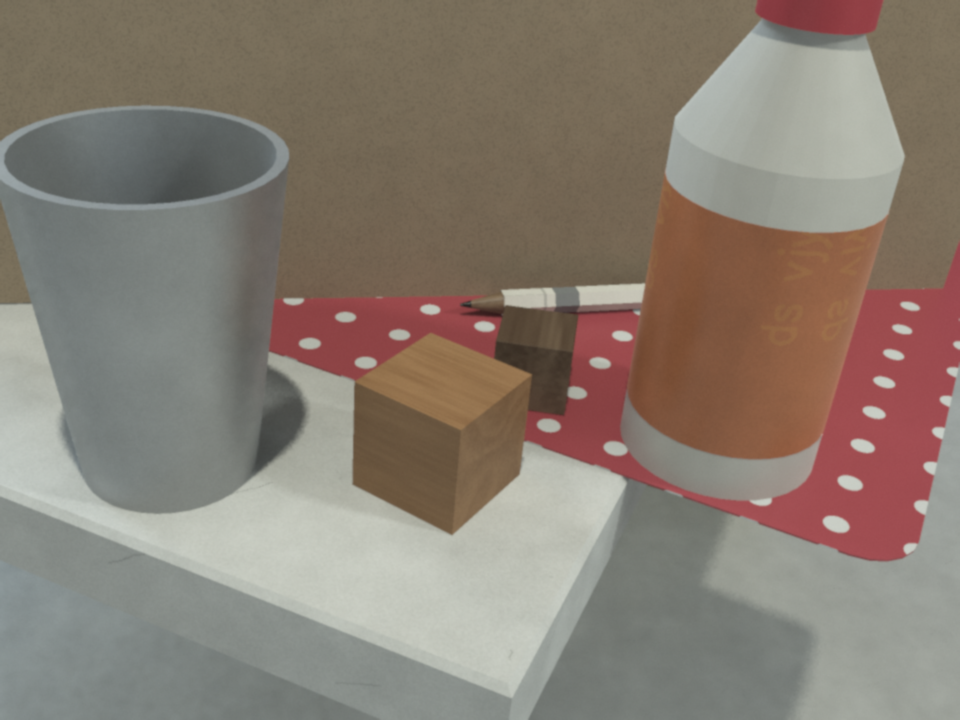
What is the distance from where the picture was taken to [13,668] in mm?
1118

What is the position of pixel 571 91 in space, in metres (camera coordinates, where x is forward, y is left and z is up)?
(0.374, -0.032, 0.093)

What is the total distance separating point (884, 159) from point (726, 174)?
39 millimetres

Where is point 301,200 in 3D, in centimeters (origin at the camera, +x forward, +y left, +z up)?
(37.7, 6.3, 5.6)

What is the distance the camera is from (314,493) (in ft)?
0.99

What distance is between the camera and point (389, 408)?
285mm

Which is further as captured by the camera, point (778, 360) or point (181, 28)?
point (181, 28)

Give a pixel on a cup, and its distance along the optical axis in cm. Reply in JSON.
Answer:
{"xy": [152, 290], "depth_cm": 24.6}

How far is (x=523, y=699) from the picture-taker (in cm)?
26.2

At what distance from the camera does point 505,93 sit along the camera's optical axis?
14.56 inches

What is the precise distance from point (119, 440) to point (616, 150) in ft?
0.67

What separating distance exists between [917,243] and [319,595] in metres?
0.29

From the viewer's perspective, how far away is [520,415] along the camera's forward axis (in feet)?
0.99

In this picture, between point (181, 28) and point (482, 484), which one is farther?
point (181, 28)

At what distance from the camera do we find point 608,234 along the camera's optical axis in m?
0.41

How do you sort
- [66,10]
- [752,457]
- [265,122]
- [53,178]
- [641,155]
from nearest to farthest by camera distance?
[53,178]
[752,457]
[66,10]
[265,122]
[641,155]

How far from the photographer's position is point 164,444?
10.84 inches

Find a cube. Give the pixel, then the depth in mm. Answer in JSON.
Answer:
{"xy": [539, 352], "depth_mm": 334}

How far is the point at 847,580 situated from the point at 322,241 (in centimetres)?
112.4
